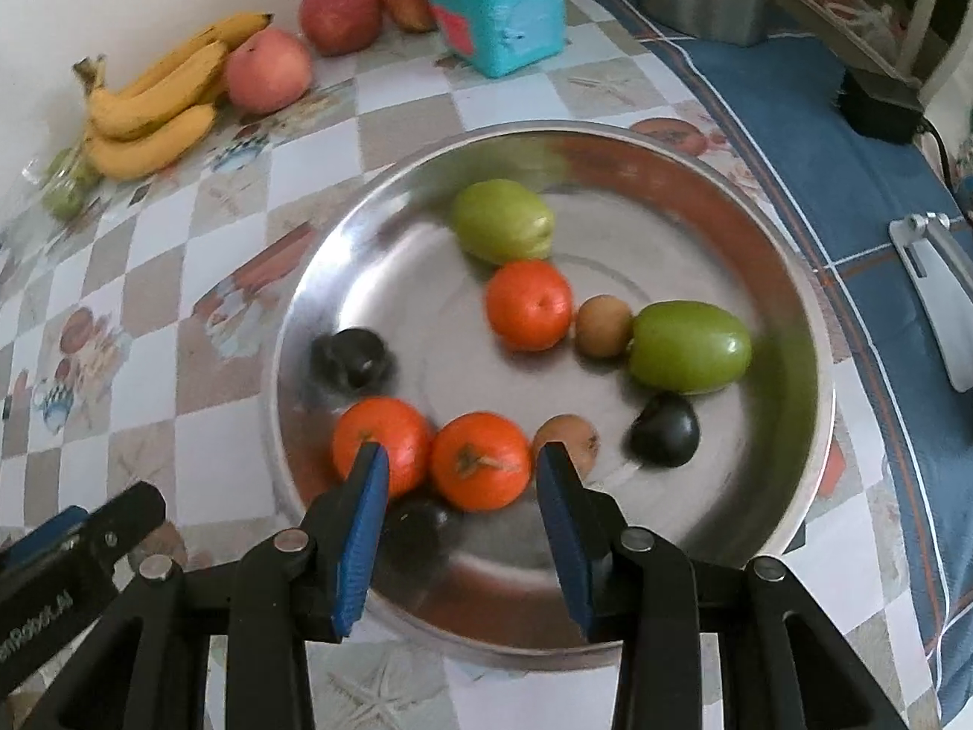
For a loop over y counting up from 0 in top-left-origin pixel coordinates, which is reached first, the dark plum or the orange @ 528,305?
Answer:
the orange
Turning the photo upside down by flipping it top to bottom, on which side would the round steel tray @ 795,422 appear, right or left?
Answer:
right
